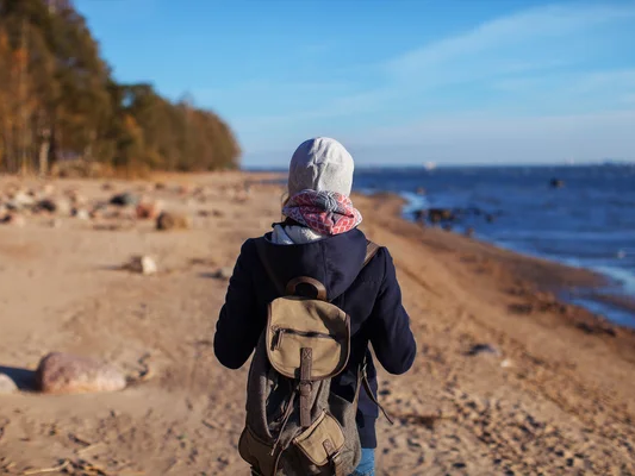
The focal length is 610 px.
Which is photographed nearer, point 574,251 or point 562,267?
point 562,267

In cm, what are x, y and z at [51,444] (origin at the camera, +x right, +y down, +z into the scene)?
(-188, 146, 437)

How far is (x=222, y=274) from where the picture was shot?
10265 mm

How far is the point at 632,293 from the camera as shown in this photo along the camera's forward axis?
13.7 meters

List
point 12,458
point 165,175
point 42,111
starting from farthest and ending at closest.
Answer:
point 165,175 > point 42,111 > point 12,458

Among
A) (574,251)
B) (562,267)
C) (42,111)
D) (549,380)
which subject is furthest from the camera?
(42,111)

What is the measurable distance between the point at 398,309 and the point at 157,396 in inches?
159

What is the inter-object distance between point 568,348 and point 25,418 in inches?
288

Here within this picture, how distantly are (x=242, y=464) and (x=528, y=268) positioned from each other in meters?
13.9

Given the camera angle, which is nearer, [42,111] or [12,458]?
[12,458]

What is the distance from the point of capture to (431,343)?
788 centimetres

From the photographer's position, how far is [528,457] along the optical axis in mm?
4648

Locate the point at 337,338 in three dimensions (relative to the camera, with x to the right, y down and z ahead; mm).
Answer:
(67, 333, 2024)

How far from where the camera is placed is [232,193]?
34.5 m

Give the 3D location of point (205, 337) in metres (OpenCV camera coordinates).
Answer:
(-1.33, 1.18, 7.31)

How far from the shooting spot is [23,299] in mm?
8286

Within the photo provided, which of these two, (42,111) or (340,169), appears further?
(42,111)

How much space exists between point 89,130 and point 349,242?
37.9 m

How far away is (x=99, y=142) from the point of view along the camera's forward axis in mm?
38882

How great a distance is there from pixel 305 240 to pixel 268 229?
1455 cm

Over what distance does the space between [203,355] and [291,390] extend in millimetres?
4836

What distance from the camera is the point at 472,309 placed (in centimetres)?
1106

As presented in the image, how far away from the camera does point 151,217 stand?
1711 cm
